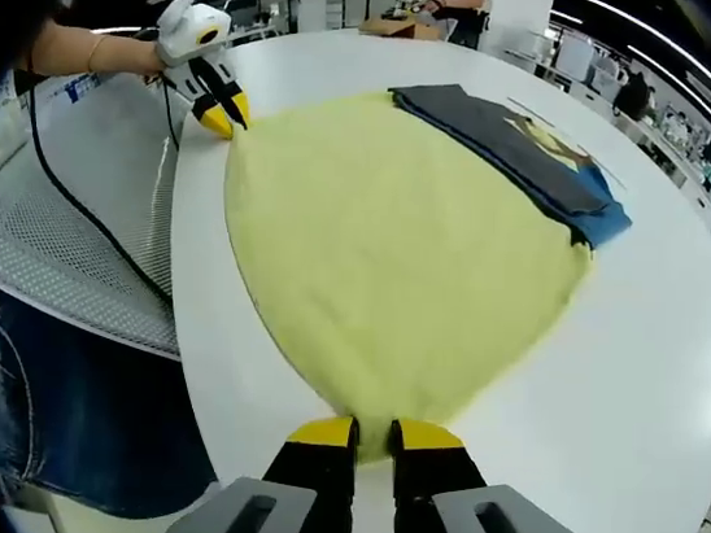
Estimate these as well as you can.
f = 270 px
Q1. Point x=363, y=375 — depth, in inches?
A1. ~4.8 in

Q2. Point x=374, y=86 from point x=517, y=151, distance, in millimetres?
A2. ~245 mm

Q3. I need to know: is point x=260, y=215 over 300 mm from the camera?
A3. no

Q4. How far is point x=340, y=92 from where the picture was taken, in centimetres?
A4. ~34.6 cm

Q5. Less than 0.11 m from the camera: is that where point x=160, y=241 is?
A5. no

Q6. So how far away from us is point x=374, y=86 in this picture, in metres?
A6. ~0.368 m

